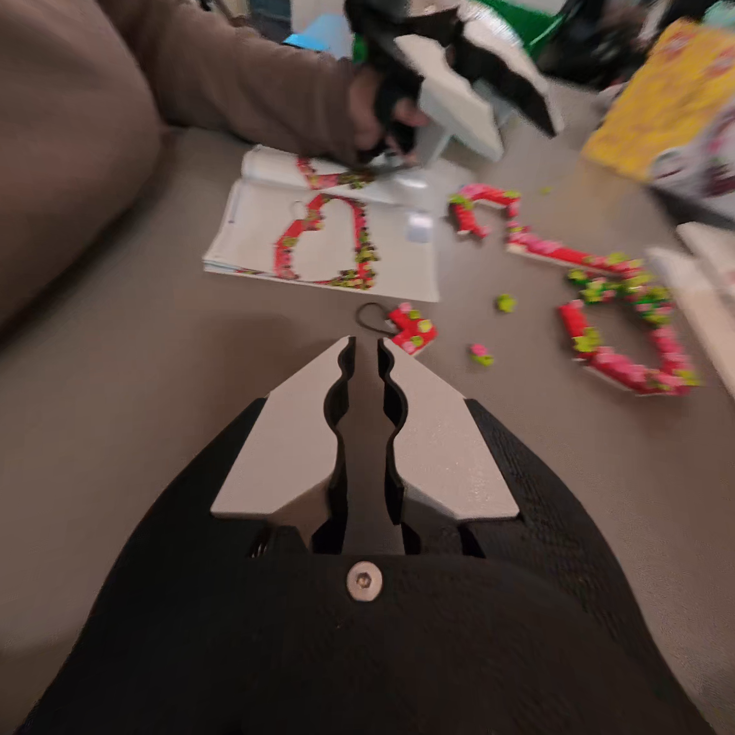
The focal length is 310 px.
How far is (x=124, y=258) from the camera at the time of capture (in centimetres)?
20.8

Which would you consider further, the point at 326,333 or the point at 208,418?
the point at 326,333

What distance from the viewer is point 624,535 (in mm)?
167

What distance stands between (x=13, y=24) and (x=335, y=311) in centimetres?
20.1

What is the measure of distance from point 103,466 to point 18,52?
203 mm

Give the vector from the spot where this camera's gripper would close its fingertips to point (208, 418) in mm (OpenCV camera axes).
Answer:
(-84, 40, 9)

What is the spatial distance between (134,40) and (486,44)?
288 mm

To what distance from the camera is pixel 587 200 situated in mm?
384

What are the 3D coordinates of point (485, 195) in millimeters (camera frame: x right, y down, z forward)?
(123, -181, 323)

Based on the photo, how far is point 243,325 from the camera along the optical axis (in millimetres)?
197

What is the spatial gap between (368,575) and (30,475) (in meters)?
0.171

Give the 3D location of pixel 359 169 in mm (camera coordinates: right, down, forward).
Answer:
(-8, -203, 315)

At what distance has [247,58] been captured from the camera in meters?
0.261

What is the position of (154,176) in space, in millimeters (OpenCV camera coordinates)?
(-179, -160, 259)

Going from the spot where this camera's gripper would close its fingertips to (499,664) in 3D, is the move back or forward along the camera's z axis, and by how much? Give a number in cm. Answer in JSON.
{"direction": "back", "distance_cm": 11.2}

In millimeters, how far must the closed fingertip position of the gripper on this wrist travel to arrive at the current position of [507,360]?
121

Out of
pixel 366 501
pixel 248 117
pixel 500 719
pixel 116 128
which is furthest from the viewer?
pixel 248 117

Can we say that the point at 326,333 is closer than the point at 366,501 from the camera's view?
No

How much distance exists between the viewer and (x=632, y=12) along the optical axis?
2.536 meters

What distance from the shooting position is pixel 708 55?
1.143 feet

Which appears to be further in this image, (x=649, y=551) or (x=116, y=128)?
(x=116, y=128)

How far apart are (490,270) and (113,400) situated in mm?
285

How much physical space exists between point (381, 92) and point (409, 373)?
0.215 metres

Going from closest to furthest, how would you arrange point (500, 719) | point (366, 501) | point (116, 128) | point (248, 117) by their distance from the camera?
point (500, 719) < point (366, 501) < point (116, 128) < point (248, 117)

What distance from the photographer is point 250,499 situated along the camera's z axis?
0.067 metres

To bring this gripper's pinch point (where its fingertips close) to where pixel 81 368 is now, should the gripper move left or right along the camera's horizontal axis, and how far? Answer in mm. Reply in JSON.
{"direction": "left", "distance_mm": 152}

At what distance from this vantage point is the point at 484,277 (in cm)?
26.6
